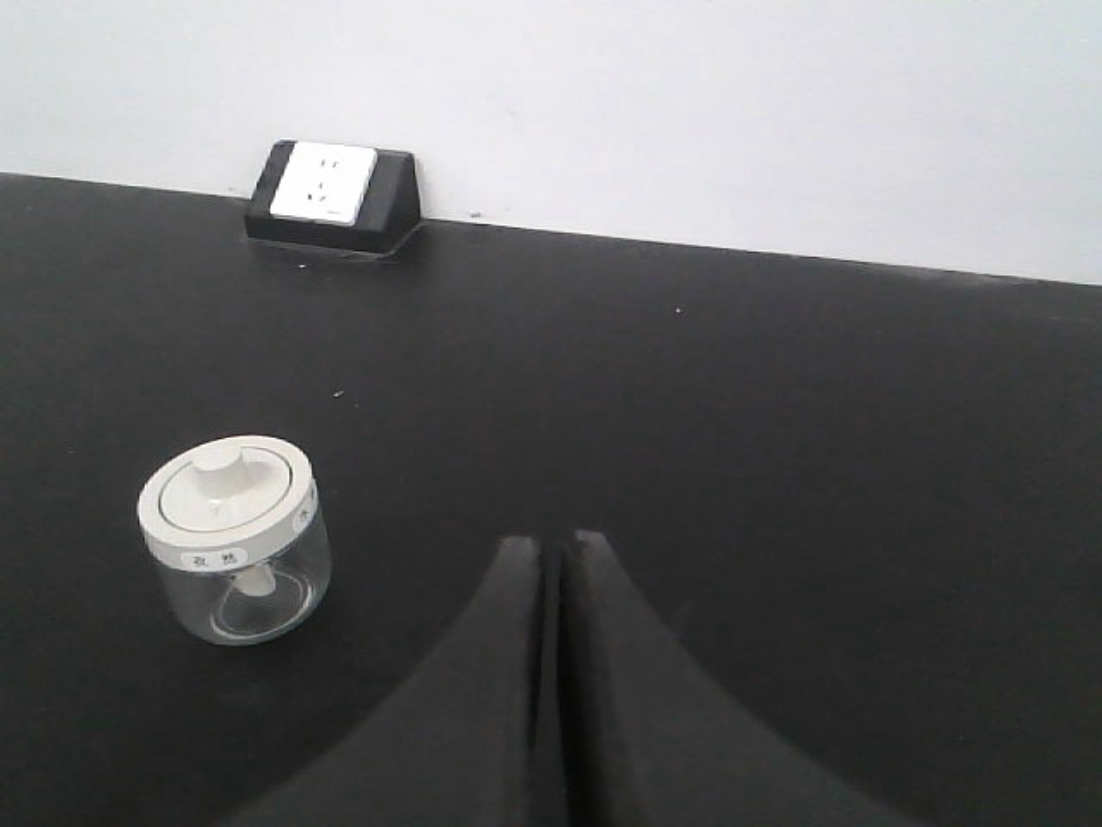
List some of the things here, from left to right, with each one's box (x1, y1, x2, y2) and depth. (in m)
- clear jar with white lid: [138, 436, 331, 646], 0.395 m
- black power outlet box: [245, 140, 422, 255], 0.817 m

